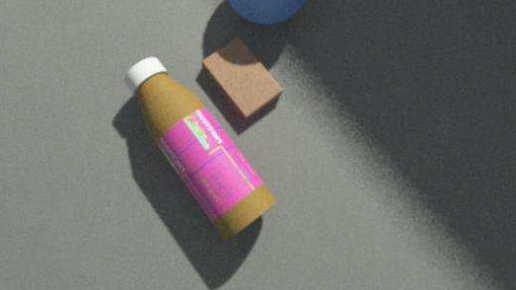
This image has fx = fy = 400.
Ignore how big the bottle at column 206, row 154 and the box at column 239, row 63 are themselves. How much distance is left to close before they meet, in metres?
0.022
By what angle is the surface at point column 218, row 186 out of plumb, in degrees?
74
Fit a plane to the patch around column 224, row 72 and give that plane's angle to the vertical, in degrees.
90
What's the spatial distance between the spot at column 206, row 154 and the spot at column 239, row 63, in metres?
0.087
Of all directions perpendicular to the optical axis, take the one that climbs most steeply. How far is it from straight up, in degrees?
78
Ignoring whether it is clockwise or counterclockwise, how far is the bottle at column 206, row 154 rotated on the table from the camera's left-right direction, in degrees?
52
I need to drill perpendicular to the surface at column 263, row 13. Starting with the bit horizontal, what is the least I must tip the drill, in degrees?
10
